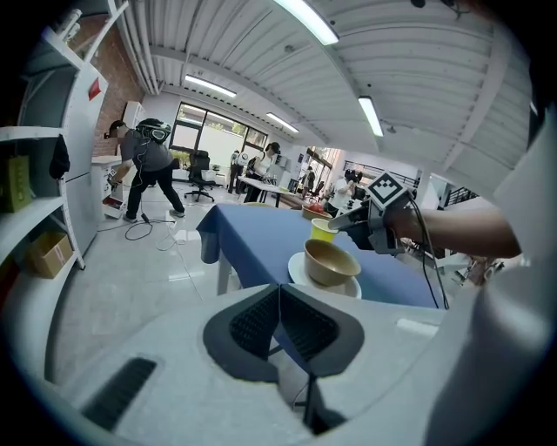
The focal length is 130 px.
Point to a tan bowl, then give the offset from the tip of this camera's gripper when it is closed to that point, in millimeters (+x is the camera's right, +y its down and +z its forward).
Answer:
(331, 260), offset (105, 34, 158)

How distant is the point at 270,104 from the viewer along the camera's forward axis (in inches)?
119.84

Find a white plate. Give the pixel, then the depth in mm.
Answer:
(295, 272), 226 mm

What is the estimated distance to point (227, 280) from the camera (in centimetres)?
56.6

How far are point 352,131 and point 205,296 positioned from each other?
4676 millimetres

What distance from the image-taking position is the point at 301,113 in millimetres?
3105

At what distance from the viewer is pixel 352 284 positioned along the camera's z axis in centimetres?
23.2

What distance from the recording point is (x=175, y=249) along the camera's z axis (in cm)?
116.4

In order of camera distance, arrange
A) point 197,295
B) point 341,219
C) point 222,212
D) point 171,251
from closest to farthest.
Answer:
point 341,219 → point 222,212 → point 197,295 → point 171,251

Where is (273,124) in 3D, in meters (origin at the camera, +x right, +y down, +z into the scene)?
(-0.212, -3.756, 4.433)

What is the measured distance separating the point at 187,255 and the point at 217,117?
15.579 feet

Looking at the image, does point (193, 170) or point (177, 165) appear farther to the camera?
point (177, 165)

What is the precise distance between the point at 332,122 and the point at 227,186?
3.913 metres

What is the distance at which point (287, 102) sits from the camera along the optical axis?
269.6 cm

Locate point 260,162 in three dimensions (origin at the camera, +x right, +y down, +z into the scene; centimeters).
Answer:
(-31.7, -100.0, 213.2)

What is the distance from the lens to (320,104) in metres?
2.405

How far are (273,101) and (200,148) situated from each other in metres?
2.840

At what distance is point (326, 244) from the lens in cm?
27.4

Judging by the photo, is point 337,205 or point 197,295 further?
point 337,205
